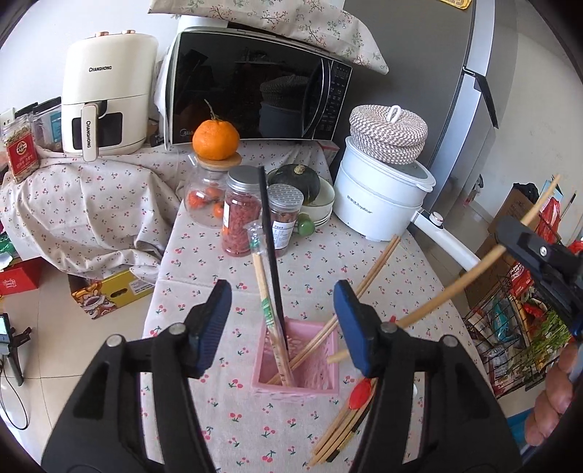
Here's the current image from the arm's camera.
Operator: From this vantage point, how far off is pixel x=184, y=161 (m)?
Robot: Close to 0.466 m.
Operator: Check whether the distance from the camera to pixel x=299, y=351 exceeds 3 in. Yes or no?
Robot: Yes
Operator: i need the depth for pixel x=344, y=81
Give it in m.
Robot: Roughly 0.497 m.
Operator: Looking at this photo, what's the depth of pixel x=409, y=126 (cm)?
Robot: Roughly 36.1 cm from the viewpoint.
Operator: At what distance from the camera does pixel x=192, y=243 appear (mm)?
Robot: Pixel x=192, y=243 sits about 381 mm away.
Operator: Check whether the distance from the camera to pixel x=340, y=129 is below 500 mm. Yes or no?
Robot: No
